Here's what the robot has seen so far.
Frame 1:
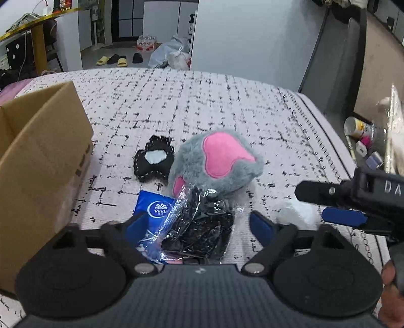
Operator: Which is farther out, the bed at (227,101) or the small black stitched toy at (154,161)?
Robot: The bed
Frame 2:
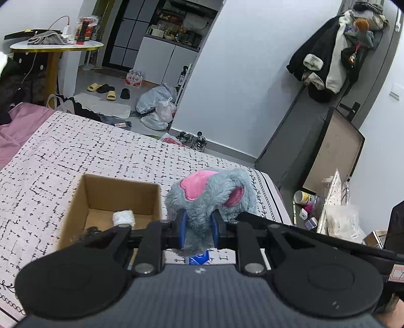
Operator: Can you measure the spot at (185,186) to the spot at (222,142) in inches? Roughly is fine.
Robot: 63 in
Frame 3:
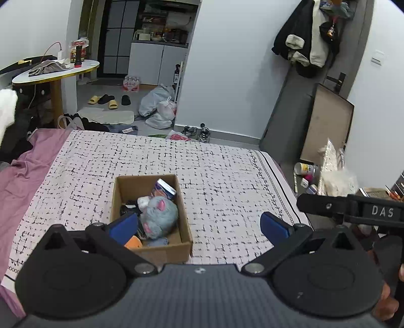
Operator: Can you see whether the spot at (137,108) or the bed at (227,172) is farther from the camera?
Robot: The spot at (137,108)
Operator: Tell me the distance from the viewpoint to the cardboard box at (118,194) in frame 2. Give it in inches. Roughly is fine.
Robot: 13 in
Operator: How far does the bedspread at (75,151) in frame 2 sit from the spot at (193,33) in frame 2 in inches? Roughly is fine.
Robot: 103 in
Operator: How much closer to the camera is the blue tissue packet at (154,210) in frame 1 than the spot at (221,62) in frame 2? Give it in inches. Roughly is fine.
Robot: 43 in
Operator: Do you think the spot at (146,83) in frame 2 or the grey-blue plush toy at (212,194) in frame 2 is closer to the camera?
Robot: The grey-blue plush toy at (212,194) in frame 2
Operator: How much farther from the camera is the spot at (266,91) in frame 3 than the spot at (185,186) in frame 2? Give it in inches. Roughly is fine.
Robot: 55 in
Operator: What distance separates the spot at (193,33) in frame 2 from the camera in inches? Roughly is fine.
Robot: 87 in
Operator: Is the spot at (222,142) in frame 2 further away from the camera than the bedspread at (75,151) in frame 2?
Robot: Yes
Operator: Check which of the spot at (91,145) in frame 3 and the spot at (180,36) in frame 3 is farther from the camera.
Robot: The spot at (180,36) in frame 3
